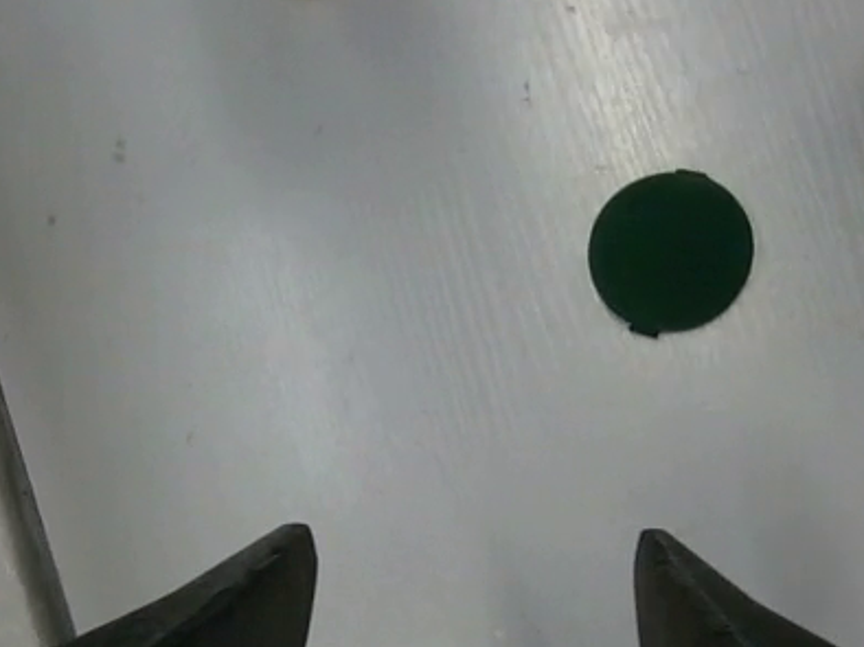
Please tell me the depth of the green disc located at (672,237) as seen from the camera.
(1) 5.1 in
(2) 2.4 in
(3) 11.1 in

3

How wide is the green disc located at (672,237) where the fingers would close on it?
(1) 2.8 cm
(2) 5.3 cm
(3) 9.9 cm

2

